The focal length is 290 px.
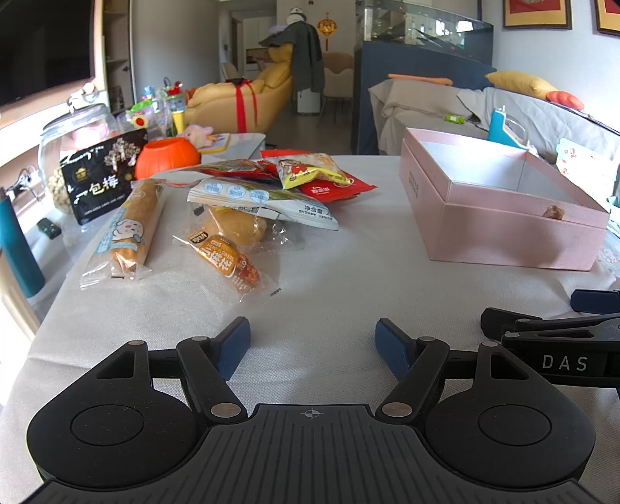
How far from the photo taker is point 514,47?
1162mm

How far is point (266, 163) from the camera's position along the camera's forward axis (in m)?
0.279

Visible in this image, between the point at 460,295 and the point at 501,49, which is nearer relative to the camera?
the point at 460,295

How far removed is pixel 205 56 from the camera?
3.521 meters

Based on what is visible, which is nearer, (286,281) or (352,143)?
(286,281)

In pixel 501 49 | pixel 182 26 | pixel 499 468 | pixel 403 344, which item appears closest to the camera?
pixel 499 468

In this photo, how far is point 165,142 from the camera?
565 mm

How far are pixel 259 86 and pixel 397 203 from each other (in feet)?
5.566

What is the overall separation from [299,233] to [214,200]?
98 mm

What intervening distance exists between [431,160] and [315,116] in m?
3.763

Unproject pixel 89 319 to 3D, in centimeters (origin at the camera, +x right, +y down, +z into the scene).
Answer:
(-16.0, 4.5, 16.0)

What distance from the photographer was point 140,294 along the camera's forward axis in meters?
0.185

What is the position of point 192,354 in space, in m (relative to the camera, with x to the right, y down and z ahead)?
(-0.038, 0.031, 0.084)

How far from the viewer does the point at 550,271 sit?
7.97 inches

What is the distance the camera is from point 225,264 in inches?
6.88

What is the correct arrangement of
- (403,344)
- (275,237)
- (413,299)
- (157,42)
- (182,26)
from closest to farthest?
(403,344)
(413,299)
(275,237)
(157,42)
(182,26)

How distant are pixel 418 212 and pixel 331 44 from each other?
5251 mm

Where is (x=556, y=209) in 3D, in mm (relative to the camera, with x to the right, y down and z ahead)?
(205, -39, 176)

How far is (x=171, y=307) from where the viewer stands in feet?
0.576

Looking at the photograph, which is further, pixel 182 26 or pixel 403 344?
pixel 182 26

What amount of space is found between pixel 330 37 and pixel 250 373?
5462 millimetres

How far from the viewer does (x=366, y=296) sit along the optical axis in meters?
0.188

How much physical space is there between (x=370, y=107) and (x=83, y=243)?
177.4 cm
